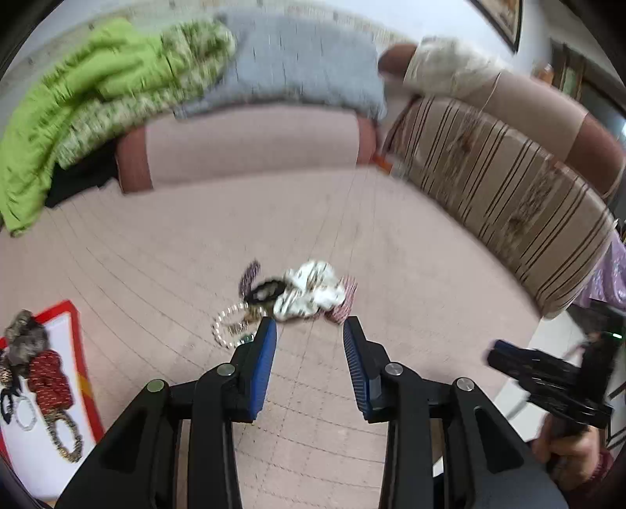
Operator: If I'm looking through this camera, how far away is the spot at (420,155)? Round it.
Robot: Depth: 0.66 m.
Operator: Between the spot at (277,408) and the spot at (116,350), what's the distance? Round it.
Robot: Looks like 0.21 m.
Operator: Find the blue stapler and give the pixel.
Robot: I can't see the blue stapler here.
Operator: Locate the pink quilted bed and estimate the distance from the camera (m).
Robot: (164,266), 0.33 m
